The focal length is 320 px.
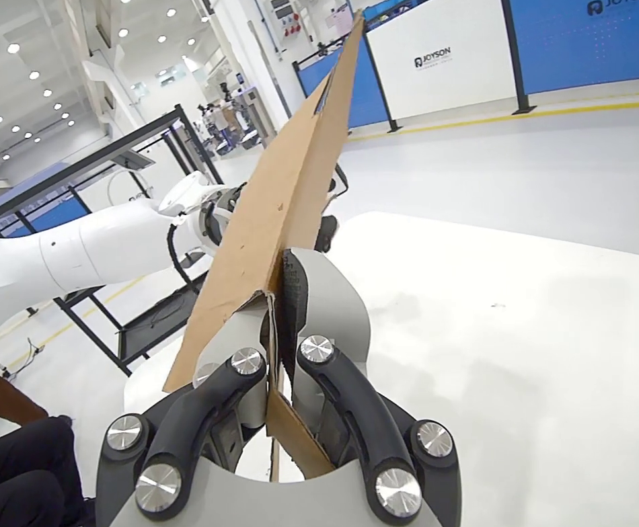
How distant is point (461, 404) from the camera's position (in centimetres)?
29.8

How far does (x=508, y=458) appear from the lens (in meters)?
0.248

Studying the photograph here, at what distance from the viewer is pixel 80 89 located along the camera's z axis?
15.363 feet

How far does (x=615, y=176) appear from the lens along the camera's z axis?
5.160 feet

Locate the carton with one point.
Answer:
(283, 192)

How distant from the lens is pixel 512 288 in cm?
38.4

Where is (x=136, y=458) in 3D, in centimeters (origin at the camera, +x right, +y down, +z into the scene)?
(-3.9, 4.1, 6.3)

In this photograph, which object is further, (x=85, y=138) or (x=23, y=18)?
(x=85, y=138)

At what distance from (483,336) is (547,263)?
0.131 meters

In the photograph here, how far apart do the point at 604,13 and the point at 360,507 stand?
10.370ft

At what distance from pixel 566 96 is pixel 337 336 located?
11.022 feet

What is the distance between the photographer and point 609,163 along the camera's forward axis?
1677mm

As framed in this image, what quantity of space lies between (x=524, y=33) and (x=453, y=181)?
1.350 metres

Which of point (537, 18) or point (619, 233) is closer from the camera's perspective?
point (619, 233)

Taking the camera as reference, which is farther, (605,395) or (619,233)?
(619,233)

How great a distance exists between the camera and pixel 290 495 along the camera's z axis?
5.7cm

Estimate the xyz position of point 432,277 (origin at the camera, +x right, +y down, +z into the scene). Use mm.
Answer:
(151, 21, 454)

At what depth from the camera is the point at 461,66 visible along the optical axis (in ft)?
9.412
